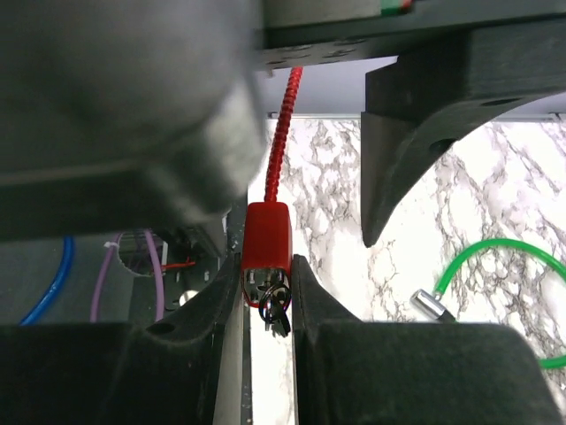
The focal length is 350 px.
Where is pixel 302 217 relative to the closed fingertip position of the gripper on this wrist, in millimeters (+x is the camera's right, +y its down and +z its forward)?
(32, -15, 385)

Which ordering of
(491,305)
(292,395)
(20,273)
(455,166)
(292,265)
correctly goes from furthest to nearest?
1. (455,166)
2. (491,305)
3. (20,273)
4. (292,395)
5. (292,265)

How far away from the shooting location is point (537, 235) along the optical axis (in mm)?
552

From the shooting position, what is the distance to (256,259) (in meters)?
0.122

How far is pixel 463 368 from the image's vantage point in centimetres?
3.1

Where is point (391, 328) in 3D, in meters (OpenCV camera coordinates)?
(0.010, 0.011, 0.033)

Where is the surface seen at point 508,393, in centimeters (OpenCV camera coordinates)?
(1.9, 1.5, 2.9)

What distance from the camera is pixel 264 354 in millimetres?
433

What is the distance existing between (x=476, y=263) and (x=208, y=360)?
55.5 cm

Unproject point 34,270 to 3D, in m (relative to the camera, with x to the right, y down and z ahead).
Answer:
(-0.334, 0.075, 0.458)

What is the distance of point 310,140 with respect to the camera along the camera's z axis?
2.004ft

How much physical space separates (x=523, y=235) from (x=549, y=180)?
5.71 inches

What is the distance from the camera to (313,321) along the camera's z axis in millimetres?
76

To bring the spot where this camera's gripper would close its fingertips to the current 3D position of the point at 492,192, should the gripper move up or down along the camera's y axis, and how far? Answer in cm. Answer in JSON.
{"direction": "up", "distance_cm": 5.7}

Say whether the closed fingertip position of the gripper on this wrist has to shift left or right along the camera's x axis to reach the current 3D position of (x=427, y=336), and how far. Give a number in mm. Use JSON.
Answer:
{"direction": "right", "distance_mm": 20}

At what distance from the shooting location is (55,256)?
46.8cm

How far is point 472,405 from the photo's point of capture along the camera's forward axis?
29 millimetres

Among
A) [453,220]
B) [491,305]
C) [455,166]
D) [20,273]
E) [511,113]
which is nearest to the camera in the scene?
[20,273]

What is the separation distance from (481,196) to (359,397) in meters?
0.642

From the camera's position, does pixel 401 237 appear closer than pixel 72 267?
No

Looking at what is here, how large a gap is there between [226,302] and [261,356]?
0.375m

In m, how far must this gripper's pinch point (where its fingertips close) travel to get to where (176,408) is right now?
0.100

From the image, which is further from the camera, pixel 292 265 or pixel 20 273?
pixel 20 273

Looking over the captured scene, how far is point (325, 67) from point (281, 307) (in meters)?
0.563

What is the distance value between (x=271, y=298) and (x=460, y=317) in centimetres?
44.7

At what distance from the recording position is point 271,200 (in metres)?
0.141

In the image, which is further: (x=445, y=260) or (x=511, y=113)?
(x=511, y=113)
